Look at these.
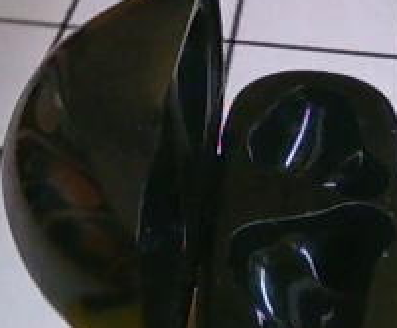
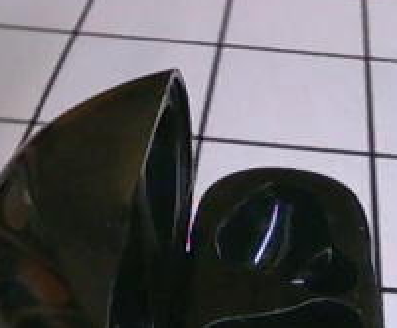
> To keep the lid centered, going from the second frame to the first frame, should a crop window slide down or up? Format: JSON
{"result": "up"}
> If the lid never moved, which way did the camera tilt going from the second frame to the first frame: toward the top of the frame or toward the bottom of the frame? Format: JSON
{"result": "toward the bottom of the frame"}
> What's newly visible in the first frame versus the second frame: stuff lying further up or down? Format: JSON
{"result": "down"}
